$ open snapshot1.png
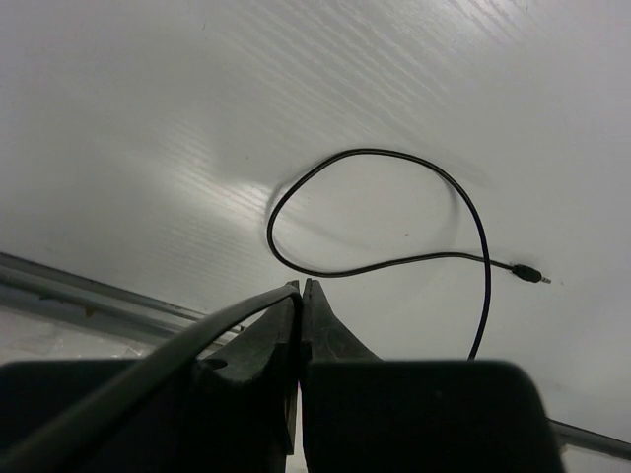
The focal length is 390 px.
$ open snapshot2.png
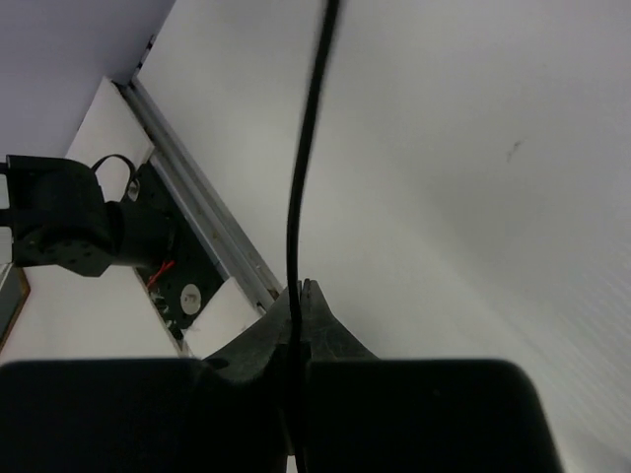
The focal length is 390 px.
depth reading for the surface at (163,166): 17.2 in
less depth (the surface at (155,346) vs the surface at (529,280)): the surface at (529,280)
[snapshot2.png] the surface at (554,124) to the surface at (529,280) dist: 3.5 in
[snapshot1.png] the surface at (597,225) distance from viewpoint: 9.0 in
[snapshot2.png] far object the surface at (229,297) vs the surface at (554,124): the surface at (229,297)
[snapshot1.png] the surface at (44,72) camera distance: 5.6 in
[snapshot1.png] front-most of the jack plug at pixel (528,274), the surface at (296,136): the surface at (296,136)
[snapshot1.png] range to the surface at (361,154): 7.1 in
